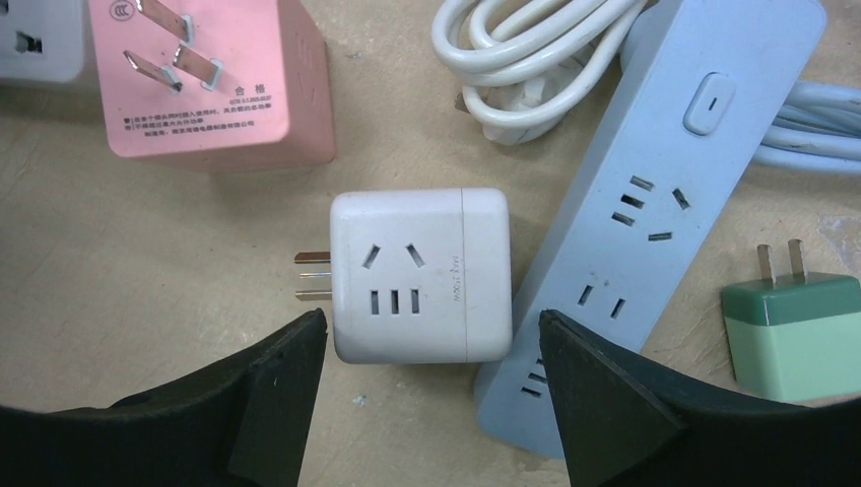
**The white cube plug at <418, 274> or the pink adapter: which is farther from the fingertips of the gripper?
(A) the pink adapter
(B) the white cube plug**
A

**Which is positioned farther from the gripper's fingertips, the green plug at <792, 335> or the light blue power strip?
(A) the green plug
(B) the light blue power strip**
A

